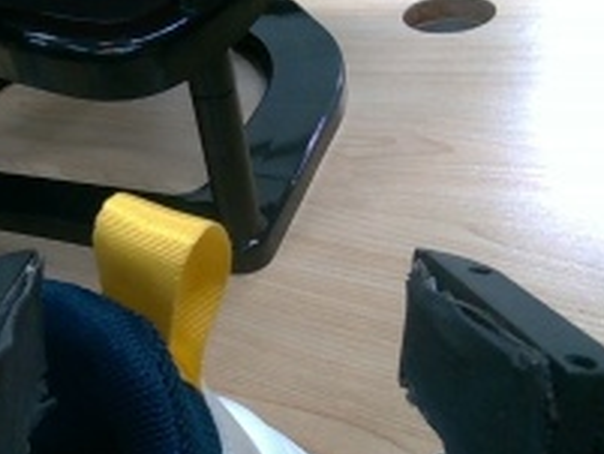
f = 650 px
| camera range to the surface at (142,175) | 31.5 cm |
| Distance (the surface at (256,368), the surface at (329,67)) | 18.2 cm |
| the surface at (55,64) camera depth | 19.6 cm |
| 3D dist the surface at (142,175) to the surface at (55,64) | 12.2 cm |
